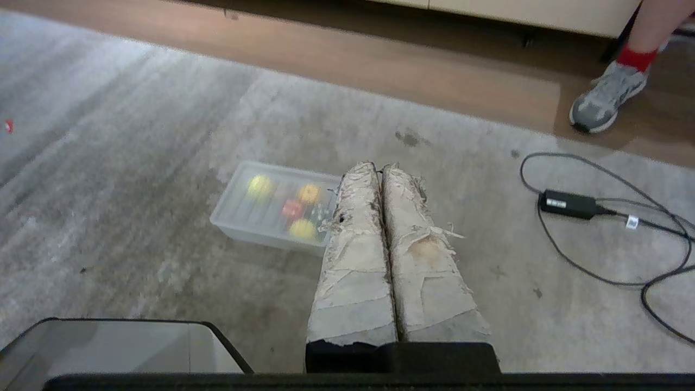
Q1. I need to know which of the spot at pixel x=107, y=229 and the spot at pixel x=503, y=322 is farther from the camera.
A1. The spot at pixel x=107, y=229

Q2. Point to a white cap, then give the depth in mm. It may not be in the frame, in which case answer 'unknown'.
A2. unknown

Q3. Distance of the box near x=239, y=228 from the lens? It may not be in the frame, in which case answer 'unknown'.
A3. 749 millimetres

